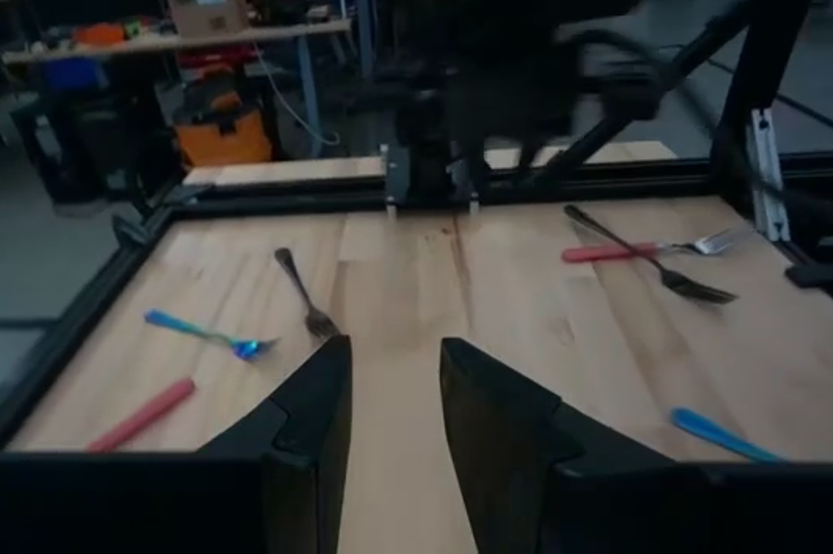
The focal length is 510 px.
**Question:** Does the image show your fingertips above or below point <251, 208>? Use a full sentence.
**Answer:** In the image, the fingertips are below point <251, 208>.

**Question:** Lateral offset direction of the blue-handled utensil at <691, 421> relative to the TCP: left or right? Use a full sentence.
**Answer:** Relative to the gripper, the blue-handled utensil at <691, 421> is on the right.

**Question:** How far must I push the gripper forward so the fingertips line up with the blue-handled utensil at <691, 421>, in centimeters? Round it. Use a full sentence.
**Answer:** Depth-wise, along the approach, the blue-handled utensil at <691, 421> lies in front of the fingers by 22 cm.

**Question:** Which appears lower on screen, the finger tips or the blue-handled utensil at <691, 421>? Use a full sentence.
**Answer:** The blue-handled utensil at <691, 421> is lower in the photo.

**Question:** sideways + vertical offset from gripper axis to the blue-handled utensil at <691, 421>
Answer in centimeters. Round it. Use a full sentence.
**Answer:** To line the gripper up with the blue-handled utensil at <691, 421> in its own frame, it should move 23 cm right and 17 cm down.

